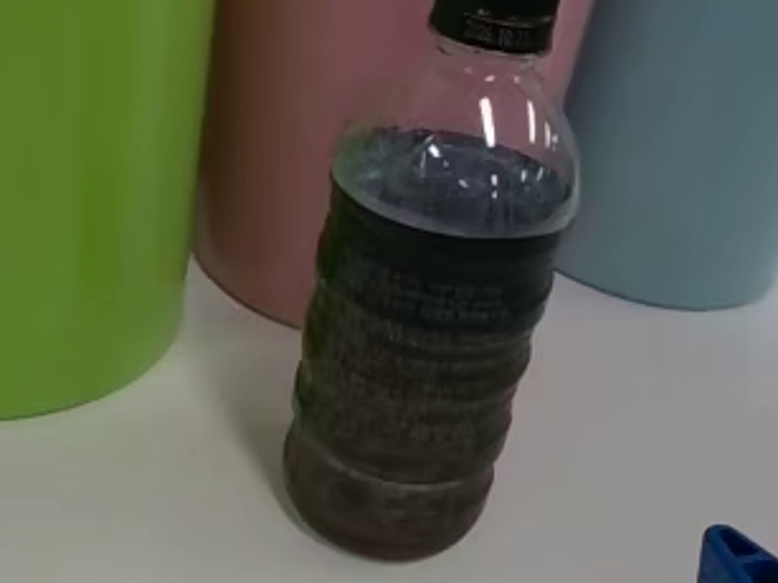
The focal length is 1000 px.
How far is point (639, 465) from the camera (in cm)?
37.3
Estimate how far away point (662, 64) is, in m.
0.417
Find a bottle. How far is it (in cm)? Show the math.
Location: (437, 247)
Edge pixels: (327, 213), (550, 282)
Apparent size = √((550 - 327)² + (282 - 213)²) = 233 px
Real size ≈ 6.4 cm
Depth = focal length × real size / apparent size = 1000 × 6.4 / 233 = 27.5 cm
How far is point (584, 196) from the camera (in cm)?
46.2
